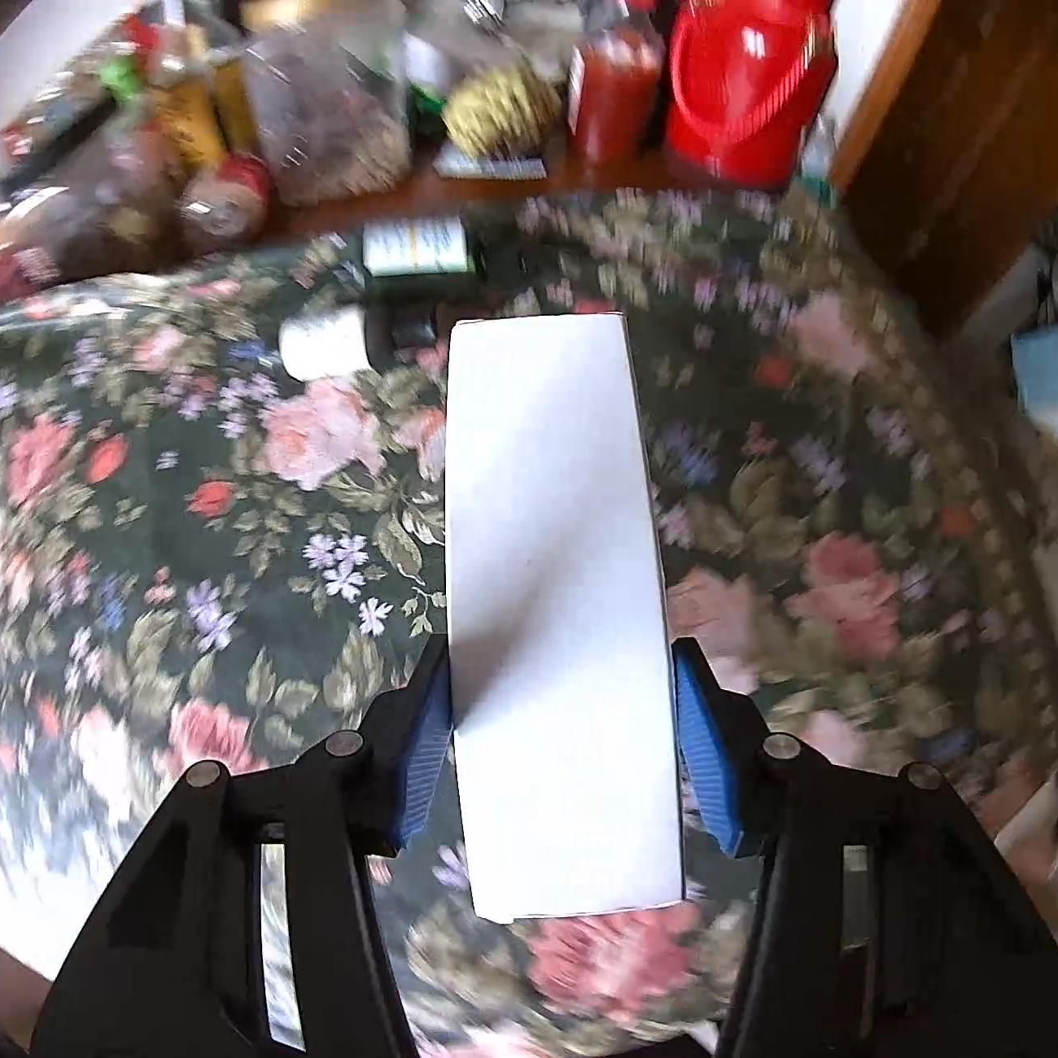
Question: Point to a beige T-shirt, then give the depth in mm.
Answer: no beige T-shirt in this image

Question: Give me the width of the long white box @ (557,587), please. Use mm.
Answer: 49 mm

Question: Give a pixel on the floral tablecloth, and its distance along the optical axis in mm.
Answer: (158,530), 164 mm

